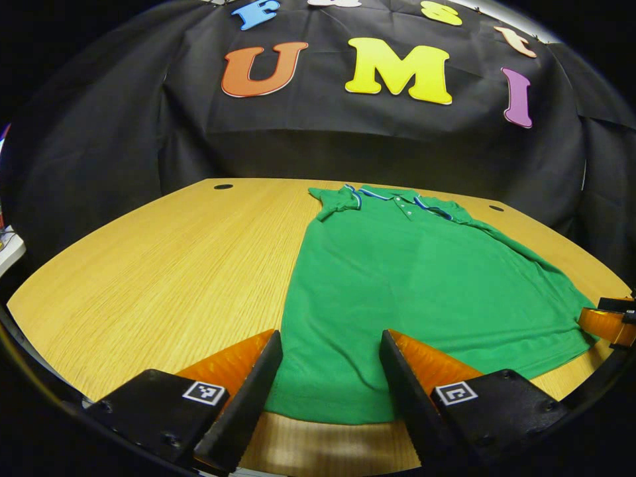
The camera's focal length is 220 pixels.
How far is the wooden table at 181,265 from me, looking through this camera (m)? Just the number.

0.209

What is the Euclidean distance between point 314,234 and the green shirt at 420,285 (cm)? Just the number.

15.3

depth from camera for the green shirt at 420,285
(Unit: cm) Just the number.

19.2

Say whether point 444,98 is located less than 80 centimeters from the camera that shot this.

Yes

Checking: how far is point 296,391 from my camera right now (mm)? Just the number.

98

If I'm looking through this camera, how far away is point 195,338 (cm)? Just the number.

12.8

